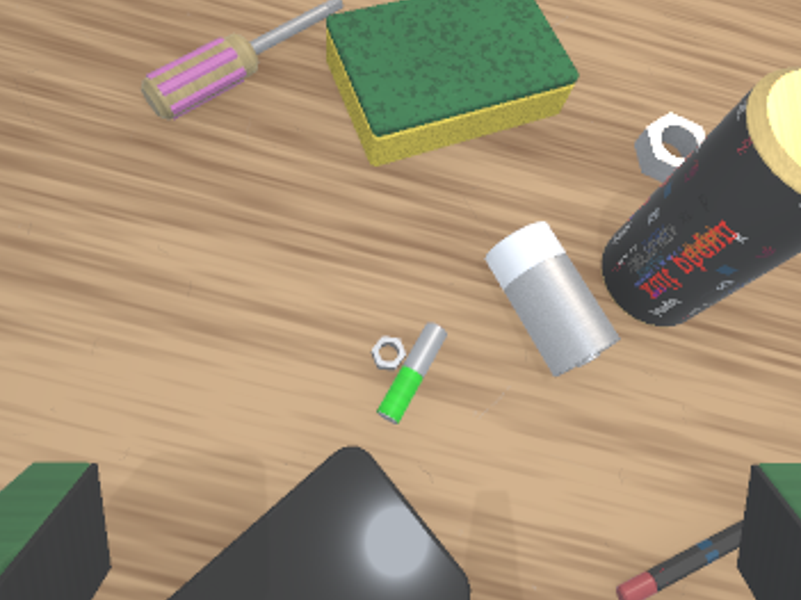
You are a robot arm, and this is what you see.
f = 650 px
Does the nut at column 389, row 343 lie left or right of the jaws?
left

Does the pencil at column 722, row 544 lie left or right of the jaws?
right

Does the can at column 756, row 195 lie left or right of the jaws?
right

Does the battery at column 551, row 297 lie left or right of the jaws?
right

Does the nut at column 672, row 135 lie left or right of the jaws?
right

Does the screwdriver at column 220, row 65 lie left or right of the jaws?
left

